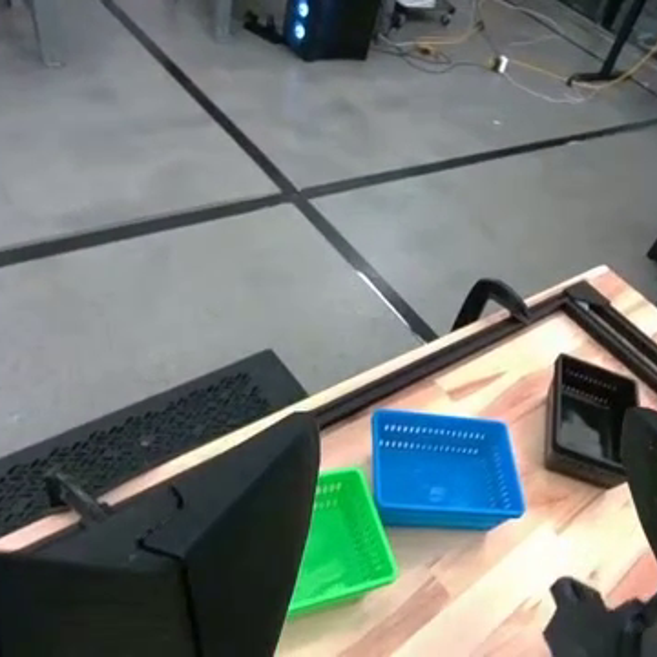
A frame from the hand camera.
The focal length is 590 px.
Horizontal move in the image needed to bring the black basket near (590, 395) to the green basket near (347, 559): left.
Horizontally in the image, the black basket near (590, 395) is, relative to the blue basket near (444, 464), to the right.
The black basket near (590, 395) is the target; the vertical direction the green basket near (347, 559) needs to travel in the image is up.
